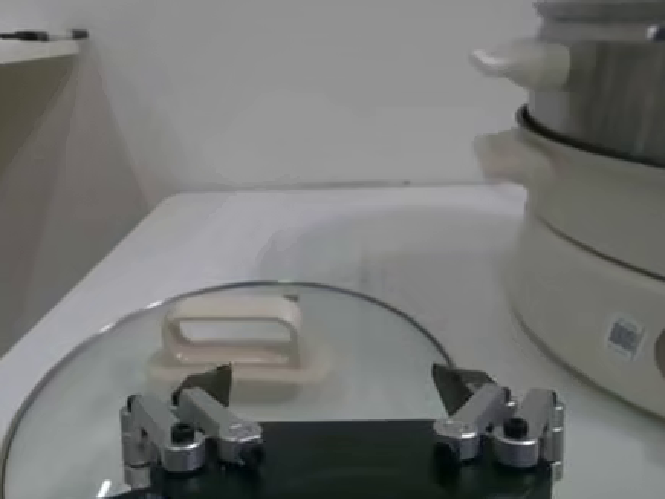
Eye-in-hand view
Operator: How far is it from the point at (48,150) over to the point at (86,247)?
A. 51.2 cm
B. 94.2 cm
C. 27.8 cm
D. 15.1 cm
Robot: D.
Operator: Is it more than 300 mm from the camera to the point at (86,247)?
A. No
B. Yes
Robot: B.
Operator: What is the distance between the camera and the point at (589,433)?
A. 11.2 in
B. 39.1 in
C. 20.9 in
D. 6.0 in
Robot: A.
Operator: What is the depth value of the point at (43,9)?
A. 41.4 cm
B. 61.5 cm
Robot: B.
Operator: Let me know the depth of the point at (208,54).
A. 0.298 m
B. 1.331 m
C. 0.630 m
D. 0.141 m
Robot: C.
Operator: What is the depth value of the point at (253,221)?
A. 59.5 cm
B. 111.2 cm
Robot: A.
